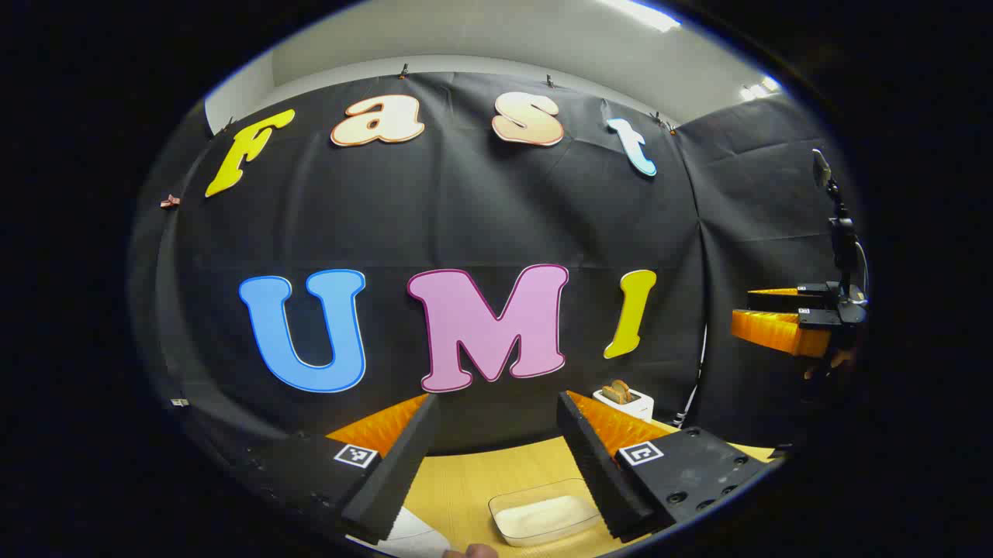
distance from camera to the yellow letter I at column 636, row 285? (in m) 0.553 m.
